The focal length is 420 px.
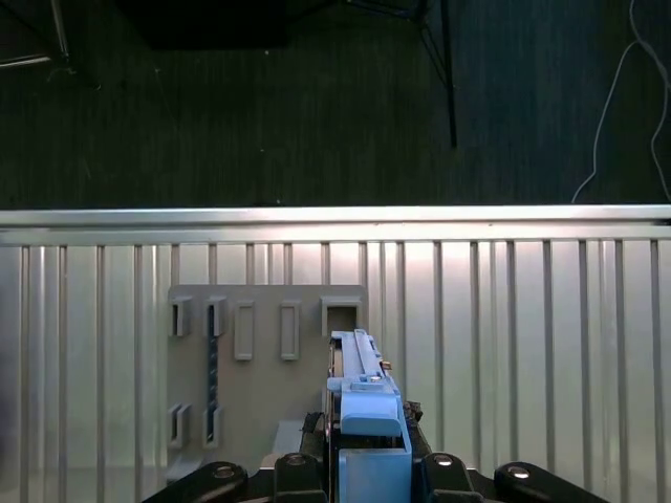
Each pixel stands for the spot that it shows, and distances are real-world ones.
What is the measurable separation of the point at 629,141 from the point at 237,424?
143.9 cm

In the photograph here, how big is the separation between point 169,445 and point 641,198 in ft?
4.822

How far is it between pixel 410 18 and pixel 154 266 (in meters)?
1.128

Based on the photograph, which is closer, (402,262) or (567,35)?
(402,262)

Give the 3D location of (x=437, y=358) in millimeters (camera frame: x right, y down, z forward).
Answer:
(108, 109, 439)

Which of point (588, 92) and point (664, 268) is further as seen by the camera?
point (588, 92)

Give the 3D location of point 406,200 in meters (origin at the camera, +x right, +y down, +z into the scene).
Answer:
(0.214, -0.169, 1.262)

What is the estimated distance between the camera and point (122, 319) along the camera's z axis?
43.3cm

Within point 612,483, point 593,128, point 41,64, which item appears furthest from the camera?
point 593,128

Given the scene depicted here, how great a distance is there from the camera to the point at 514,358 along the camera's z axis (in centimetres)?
44.0

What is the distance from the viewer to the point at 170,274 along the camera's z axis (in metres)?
0.434

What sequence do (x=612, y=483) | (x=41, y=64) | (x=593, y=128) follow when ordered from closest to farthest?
(x=612, y=483) < (x=41, y=64) < (x=593, y=128)

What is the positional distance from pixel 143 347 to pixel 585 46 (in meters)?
1.511

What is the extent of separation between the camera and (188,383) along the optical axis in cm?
42.4

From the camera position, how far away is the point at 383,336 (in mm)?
439

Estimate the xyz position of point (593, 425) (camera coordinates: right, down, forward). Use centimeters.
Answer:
(27.7, 18.2, 44.0)

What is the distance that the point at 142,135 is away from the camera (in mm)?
1246

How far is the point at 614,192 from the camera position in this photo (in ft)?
4.200

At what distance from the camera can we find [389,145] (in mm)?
1262

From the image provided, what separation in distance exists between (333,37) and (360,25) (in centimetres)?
8.8

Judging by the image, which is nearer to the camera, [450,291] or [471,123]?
[450,291]

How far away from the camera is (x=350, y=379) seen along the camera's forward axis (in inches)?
5.96

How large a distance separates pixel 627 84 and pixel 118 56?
5.182ft
